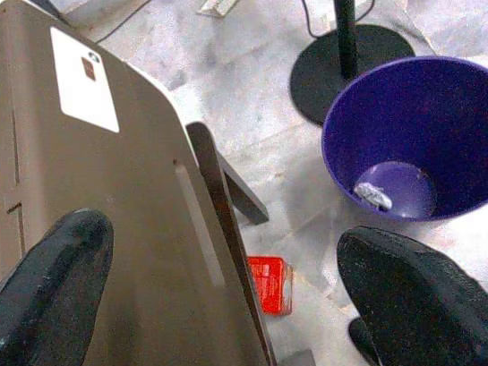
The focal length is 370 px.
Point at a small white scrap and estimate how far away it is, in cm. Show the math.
Pixel: (373, 194)
Opposite edges: (357, 184), (391, 205)
Size in the image = sqrt((391 - 357)^2 + (205 - 184)^2) = 40 px
Real size ≈ 8.0 cm
Distance from the camera = focal length * real size / size in the image = 370 * 8.0 / 40 = 74.0 cm
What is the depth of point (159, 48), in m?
1.16
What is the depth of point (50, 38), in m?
0.29
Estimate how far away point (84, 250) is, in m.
0.08
